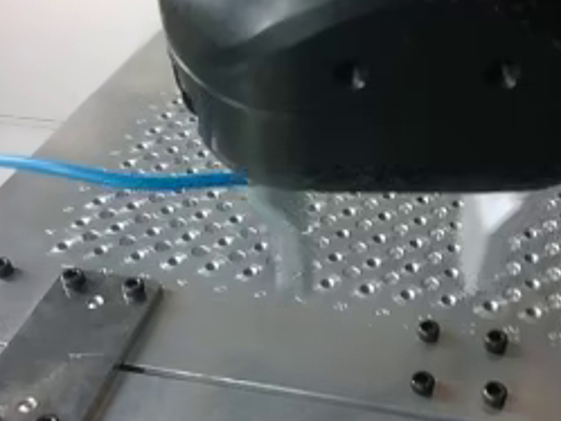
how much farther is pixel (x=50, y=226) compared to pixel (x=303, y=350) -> 7.9 cm.
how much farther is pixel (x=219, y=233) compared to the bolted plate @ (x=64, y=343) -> 6.5 cm.
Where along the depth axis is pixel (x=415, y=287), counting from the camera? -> Around 33.3 cm.
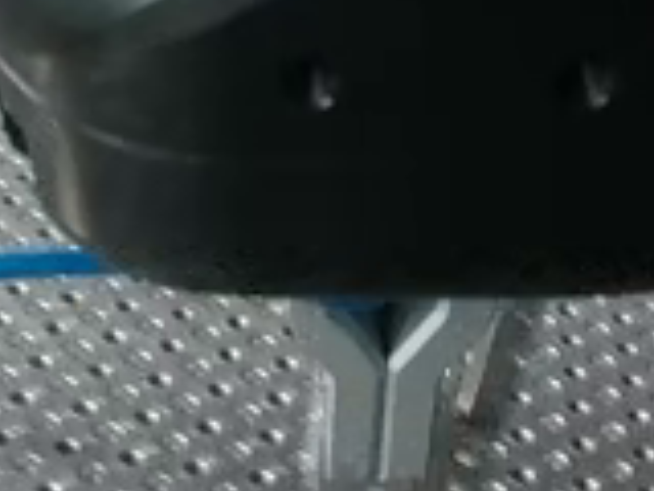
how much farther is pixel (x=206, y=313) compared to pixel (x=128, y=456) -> 6.8 cm.
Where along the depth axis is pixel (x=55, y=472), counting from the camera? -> Around 36.1 cm.
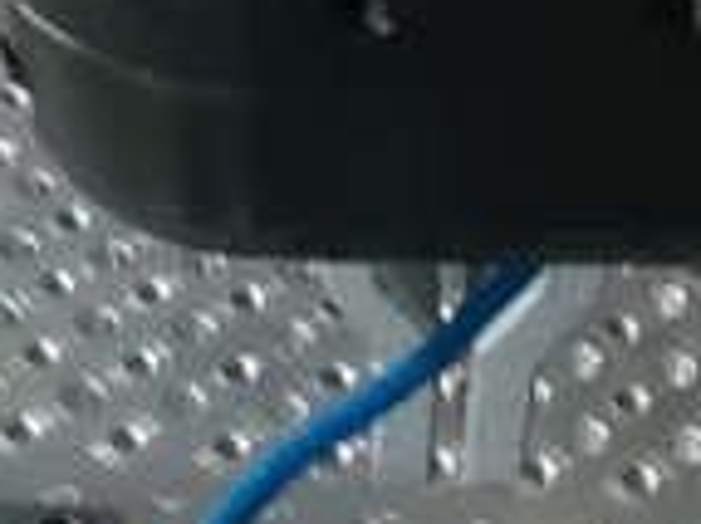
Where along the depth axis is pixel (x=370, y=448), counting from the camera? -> Around 29.0 cm.
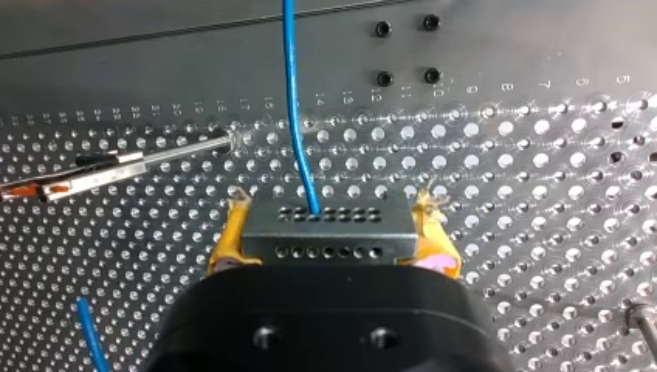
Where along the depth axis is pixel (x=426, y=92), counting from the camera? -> Around 29.6 cm.
